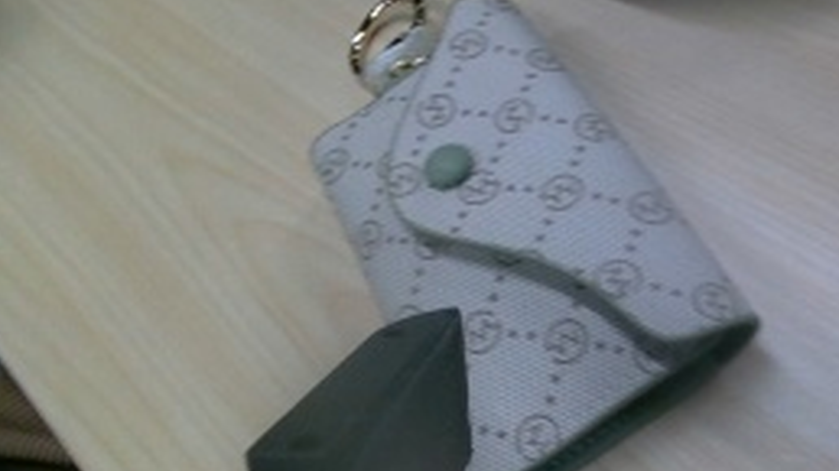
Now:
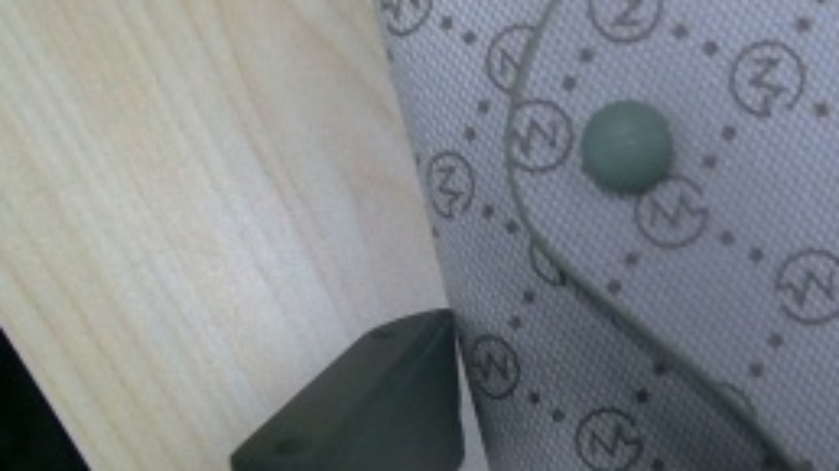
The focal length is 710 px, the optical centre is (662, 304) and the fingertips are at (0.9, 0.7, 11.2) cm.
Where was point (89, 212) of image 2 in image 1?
[160, 387]
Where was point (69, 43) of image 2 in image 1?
[151, 294]
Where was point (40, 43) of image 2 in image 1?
[133, 302]
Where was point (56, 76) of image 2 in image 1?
[143, 315]
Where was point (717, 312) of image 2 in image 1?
[512, 221]
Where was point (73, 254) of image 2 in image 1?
[146, 416]
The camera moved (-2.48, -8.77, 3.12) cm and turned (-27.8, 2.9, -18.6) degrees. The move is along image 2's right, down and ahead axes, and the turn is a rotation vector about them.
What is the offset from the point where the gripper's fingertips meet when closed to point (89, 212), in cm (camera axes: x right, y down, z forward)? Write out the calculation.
In image 1: (160, 387)
Lens distortion: small
With the camera's turn undone = (160, 387) rotated by (27.8, -2.9, 18.6) degrees = (95, -178)
Disparity in y = -178 - 212 = -390 px
Pixels from centre = -178 - 304 = -482 px
Depth = (focal length × move down - pixels from centre × move ahead) / disparity = (710 × (-8.77) - (-482) × 3.12) / (-390) = (-6226.7 - (-1503.84)) / (-390) = -4722.86 / (-390) = 12.1 cm
Right of the camera = (x - centre x) × depth / focal length = (89 - 662) × 12.1 / 710 = -9.8 cm
Down from the camera = (y - centre y) × depth / focal length = (212 - 304) × 12.1 / 710 = -1.6 cm
From the fingertips = (right, down, depth) - fingertips = (-9.8, -1.6, 12.1) - (0.9, 0.7, 11.2) = (-10.7, -2.3, 0.9) cm
Between the fingers? no
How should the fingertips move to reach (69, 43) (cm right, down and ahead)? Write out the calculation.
In image 1: (151, 294)
Lens distortion: small
With the camera's turn undone = (151, 294) rotated by (27.8, -2.9, 18.6) degrees = (78, -317)
Disparity in y = -317 - 43 = -360 px
Pixels from centre = -317 - 304 = -621 px
Depth = (focal length × move down - pixels from centre × move ahead) / disparity = (710 × (-8.77) - (-621) × 3.12) / (-360) = (-6226.7 - (-1937.52)) / (-360) = -4289.18 / (-360) = 11.9 cm
Right of the camera = (x - centre x) × depth / focal length = (69 - 662) × 11.9 / 710 = -9.9 cm
Down from the camera = (y - centre y) × depth / focal length = (43 - 304) × 11.9 / 710 = -4.4 cm
From the fingertips = (right, down, depth) - fingertips = (-9.9, -4.4, 11.9) - (0.9, 0.7, 11.2) = (-10.8, -5.1, 0.7) cm
Between the fingers? no
